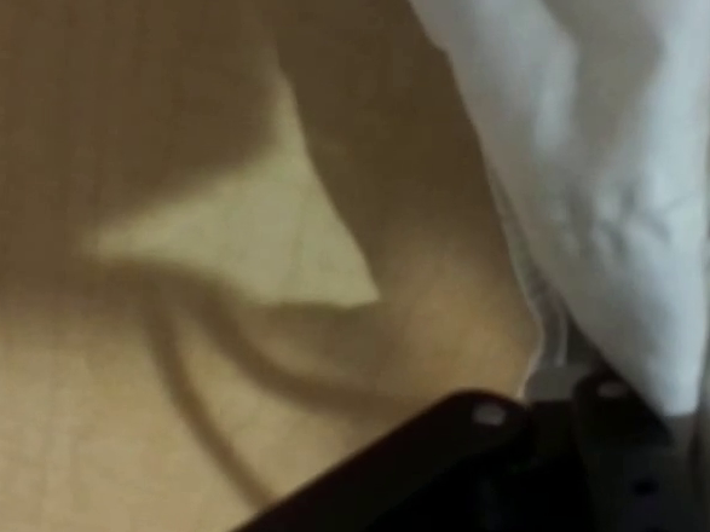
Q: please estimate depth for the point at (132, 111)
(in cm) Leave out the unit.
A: 17.5
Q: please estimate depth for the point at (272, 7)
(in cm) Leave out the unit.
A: 16.8
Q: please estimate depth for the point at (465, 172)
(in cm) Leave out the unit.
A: 17.0
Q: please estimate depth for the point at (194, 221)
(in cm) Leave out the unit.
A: 17.8
